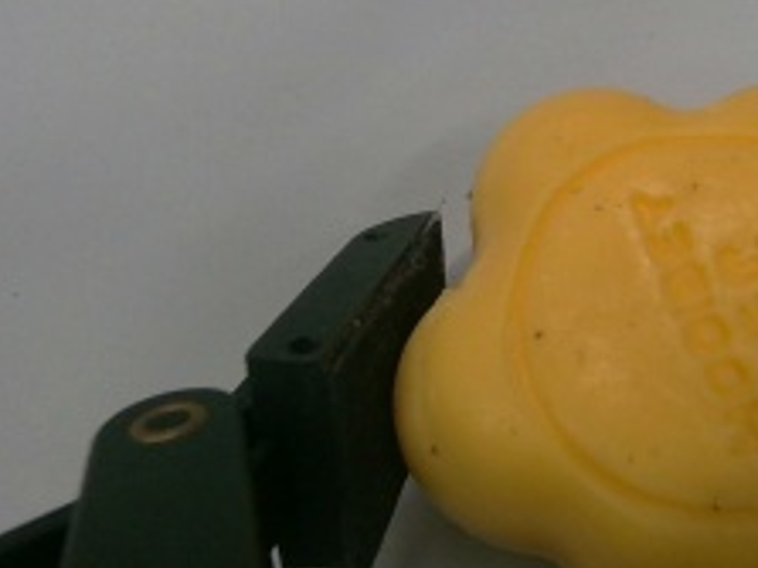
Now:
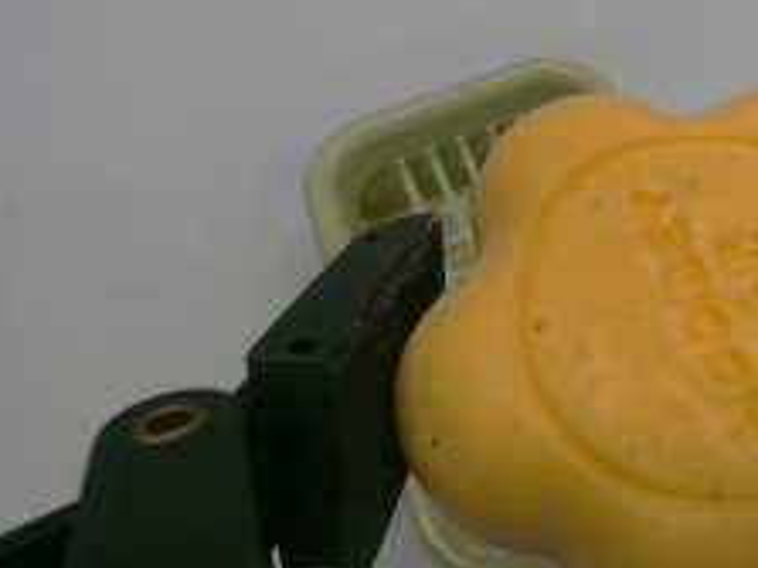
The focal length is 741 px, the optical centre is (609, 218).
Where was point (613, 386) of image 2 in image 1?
moved
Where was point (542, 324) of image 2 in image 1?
moved
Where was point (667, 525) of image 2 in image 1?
moved
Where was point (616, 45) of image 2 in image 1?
out of view
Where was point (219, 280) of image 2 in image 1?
out of view
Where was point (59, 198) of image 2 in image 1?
out of view
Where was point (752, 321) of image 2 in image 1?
moved
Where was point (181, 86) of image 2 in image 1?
out of view
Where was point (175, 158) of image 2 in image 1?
out of view
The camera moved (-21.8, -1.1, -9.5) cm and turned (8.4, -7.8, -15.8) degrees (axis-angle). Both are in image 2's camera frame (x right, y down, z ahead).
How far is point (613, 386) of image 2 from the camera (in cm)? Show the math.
Match in image 1: it moved, so can't triangulate
Depth by eye ≈ 6.4 cm
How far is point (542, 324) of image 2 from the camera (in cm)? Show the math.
Match in image 1: it moved, so can't triangulate
Depth by eye ≈ 6.7 cm
